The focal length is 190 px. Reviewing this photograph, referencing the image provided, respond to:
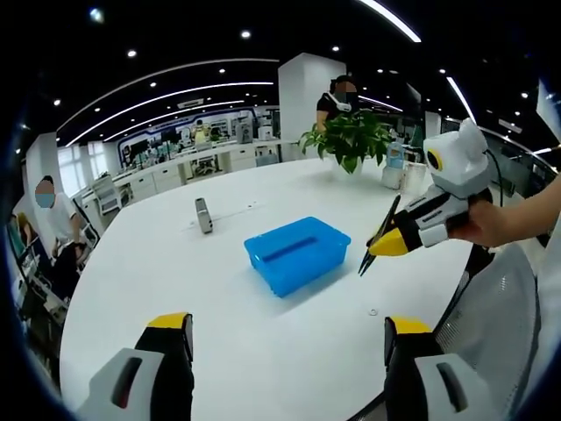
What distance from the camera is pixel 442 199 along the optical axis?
0.165m

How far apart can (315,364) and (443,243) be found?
1.456ft

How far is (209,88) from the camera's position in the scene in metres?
3.229

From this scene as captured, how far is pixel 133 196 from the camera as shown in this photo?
1786 mm

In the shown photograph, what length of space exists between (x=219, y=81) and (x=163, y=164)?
102.98 inches

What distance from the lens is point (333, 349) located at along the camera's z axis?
0.668ft

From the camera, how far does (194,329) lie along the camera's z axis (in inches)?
9.02

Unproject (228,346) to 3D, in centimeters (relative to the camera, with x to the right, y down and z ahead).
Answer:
(-8.7, 17.0, 21.1)

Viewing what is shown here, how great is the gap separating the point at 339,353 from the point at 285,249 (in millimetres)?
236

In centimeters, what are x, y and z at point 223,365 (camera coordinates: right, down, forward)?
(-8.9, 18.7, 18.4)

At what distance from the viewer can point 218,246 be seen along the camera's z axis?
1.368ft

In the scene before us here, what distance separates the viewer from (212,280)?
0.324m

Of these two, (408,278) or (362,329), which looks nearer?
(362,329)

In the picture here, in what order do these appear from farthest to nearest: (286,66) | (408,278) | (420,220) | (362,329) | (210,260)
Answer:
(286,66)
(210,260)
(408,278)
(362,329)
(420,220)

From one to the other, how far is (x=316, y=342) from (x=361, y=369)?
0.076 meters

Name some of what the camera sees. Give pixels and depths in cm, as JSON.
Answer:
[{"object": "tweezers", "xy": [379, 235], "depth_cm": 20.6}]

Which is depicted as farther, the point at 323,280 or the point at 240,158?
the point at 240,158

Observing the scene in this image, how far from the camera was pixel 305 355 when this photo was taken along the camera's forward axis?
0.655ft
